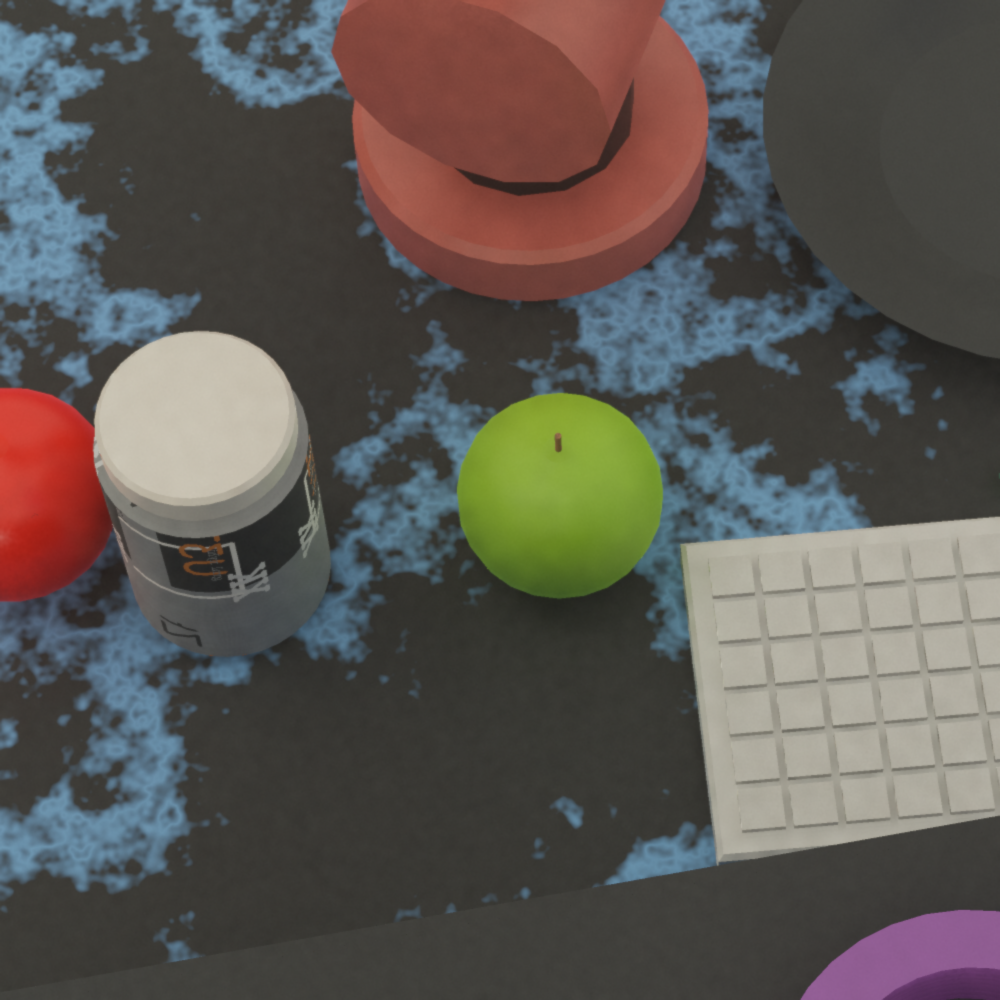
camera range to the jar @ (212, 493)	106.5 cm
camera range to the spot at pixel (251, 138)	128.5 cm
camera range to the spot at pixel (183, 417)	108.0 cm
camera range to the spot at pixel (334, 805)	114.2 cm
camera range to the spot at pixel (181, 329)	124.2 cm
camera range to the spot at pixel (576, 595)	115.3 cm
